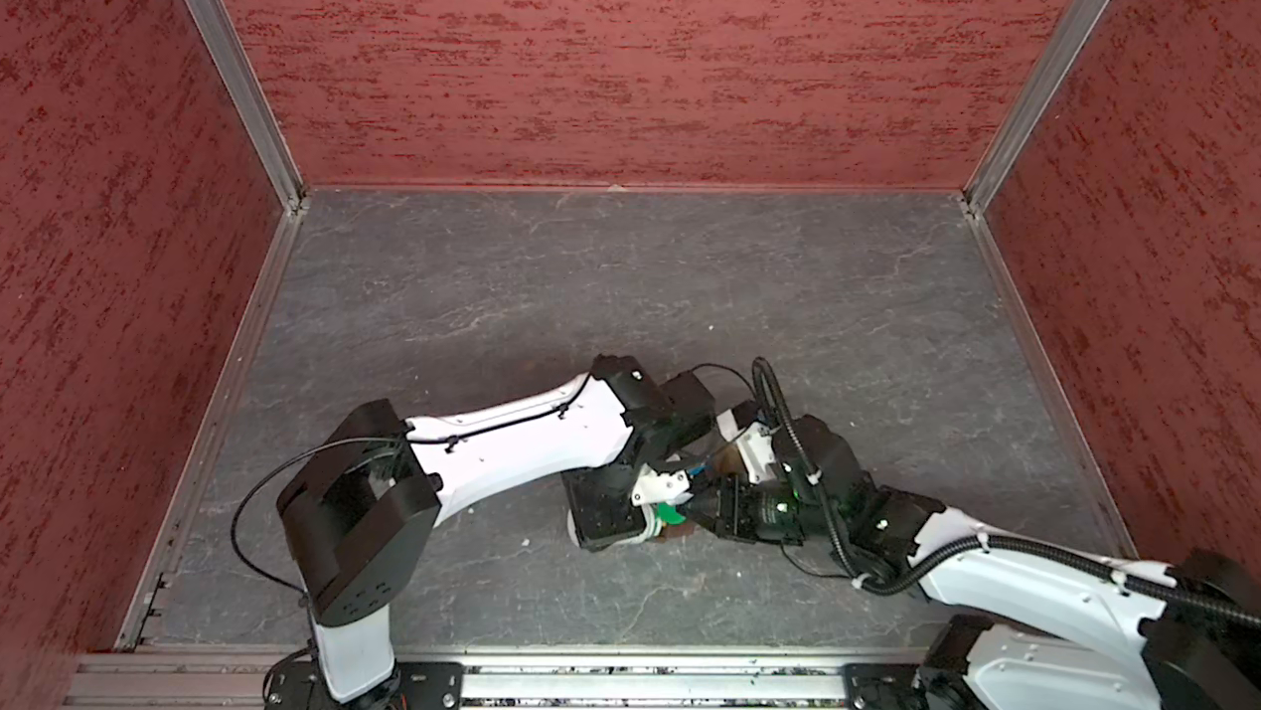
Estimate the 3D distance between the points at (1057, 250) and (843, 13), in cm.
48.1
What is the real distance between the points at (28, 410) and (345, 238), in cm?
52.6
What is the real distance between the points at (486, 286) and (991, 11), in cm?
82.9
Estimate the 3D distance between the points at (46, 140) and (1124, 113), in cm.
126.0
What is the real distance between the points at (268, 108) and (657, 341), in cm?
71.9
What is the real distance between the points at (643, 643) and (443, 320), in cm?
51.7
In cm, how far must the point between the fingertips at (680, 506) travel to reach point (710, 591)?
11.0
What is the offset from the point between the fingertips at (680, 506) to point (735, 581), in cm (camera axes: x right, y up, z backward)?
6.7, -9.5, -2.1
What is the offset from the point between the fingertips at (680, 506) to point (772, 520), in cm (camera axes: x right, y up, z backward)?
8.3, 2.0, 9.9
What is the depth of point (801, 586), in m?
0.84
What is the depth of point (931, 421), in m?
0.97
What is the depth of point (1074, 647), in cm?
57.5
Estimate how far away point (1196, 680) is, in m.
0.42
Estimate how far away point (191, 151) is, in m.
0.98
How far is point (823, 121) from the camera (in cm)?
115.3
